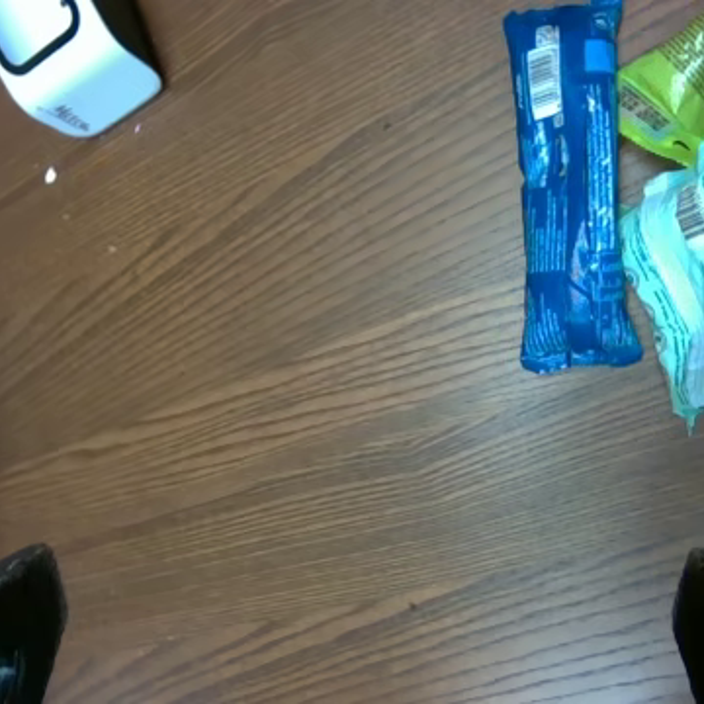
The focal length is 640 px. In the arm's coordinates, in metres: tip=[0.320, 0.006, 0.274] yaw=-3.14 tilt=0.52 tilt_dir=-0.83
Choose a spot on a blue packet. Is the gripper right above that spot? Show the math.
Blue packet: at (560, 40)
Spot straight below the gripper: (547, 388)
Error right in the picture: about 0.005 m
Error up in the picture: about 0.182 m
Picture right, in the arm's axes = (cos(yaw), sin(yaw)) = (cos(-3.14), sin(-3.14)) = (-1.000, -0.002)
Picture up, in the arm's axes = (-sin(yaw), cos(yaw)) = (0.002, -1.000)
Move = error right * picture right + error up * picture up = 0.005 * (-1.000, -0.002) + 0.182 * (0.002, -1.000) = (-0.005, -0.182) m
Target = tip + move = (0.320, 0.006) + (-0.005, -0.182) = (0.315, -0.176) m
Length of the move = sqrt((-0.005)^2 + (-0.182)^2) = 0.182 m
Lined up (within 0.02 m)? 0.182 >= 0.02, so no
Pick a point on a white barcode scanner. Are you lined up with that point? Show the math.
White barcode scanner: at (69, 51)
Spot straight below the gripper: (547, 388)
Error right in the picture: about -0.290 m
Error up in the picture: about 0.206 m
Picture right, in the arm's axes = (cos(yaw), sin(yaw)) = (cos(-3.14), sin(-3.14)) = (-1.000, -0.002)
Picture up, in the arm's axes = (-sin(yaw), cos(yaw)) = (0.002, -1.000)
Move = error right * picture right + error up * picture up = -0.290 * (-1.000, -0.002) + 0.206 * (0.002, -1.000) = (0.290, -0.205) m
Target = tip + move = (0.320, 0.006) + (0.290, -0.205) = (0.610, -0.199) m
Length of the move = sqrt(0.290^2 + (-0.205)^2) = 0.355 m
Lined up (within 0.02 m)? 0.355 >= 0.02, so no
